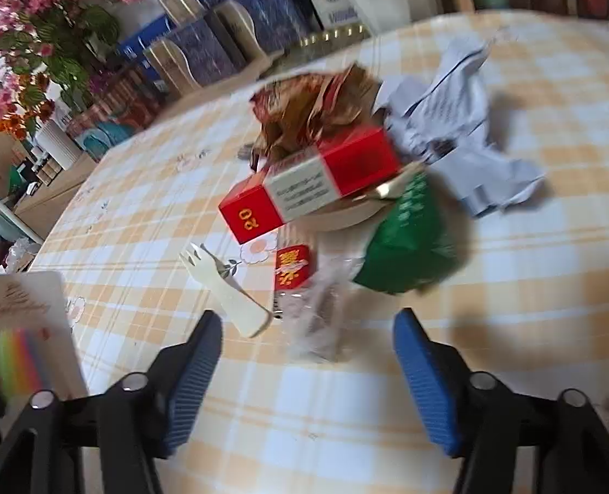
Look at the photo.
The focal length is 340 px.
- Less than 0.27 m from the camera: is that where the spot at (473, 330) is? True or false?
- true
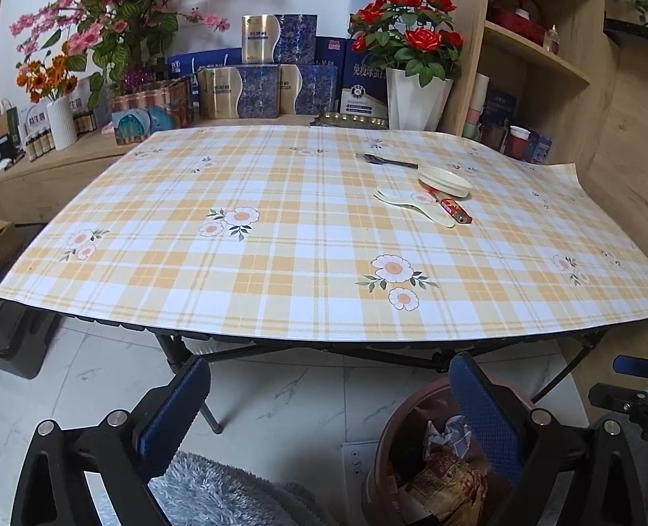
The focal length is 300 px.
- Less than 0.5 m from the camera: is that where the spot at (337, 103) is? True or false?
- false
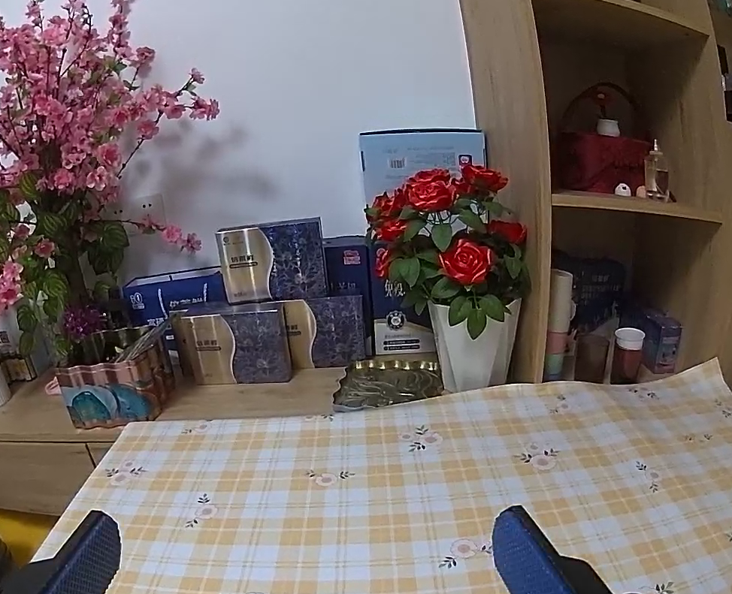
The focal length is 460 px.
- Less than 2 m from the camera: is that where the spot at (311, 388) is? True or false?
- true
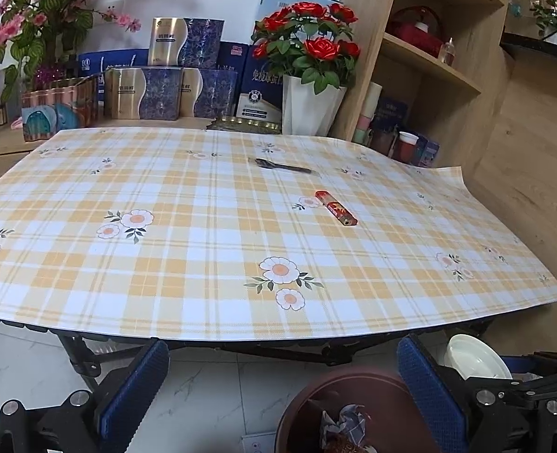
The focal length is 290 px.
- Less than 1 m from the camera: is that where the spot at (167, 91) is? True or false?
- true
